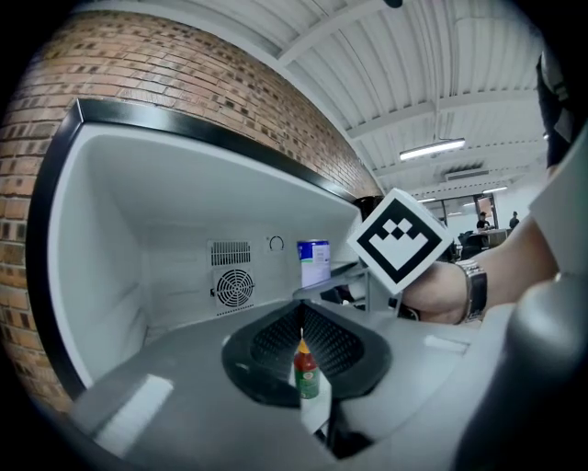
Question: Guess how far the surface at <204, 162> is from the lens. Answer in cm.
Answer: 8.3

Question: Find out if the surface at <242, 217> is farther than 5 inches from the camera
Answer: Yes

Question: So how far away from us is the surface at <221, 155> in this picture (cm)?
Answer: 8.4

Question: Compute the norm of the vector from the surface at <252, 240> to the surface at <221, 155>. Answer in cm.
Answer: 24.8

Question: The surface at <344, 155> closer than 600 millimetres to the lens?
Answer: No

